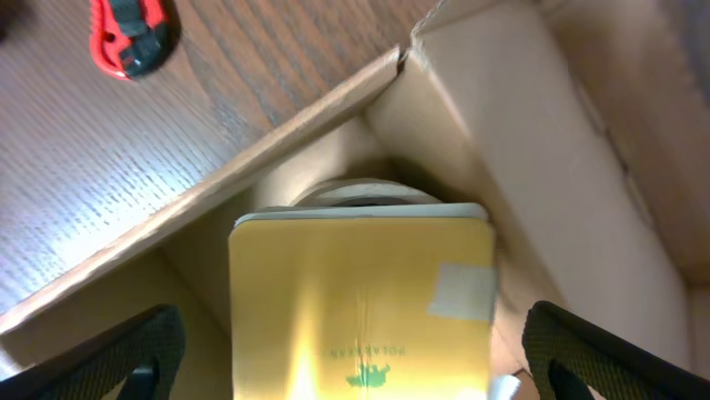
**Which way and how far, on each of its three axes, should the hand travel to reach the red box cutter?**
Left 0.104 meters, up 0.077 meters, forward 0.112 meters

